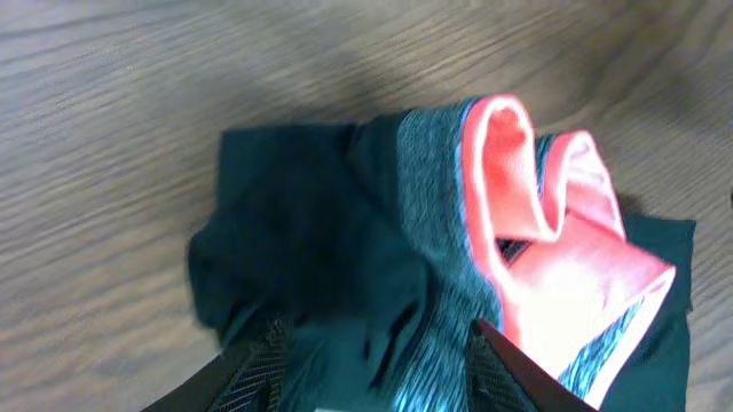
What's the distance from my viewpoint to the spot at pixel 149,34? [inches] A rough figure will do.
about 9 in
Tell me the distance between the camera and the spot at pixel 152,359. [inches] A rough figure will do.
about 8 in
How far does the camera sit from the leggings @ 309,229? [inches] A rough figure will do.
about 8 in
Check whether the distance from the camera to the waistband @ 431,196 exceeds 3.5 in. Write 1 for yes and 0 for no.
1
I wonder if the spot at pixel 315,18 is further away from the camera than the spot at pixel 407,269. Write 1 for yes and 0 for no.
1
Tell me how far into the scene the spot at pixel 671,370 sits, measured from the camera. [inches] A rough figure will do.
about 8 in
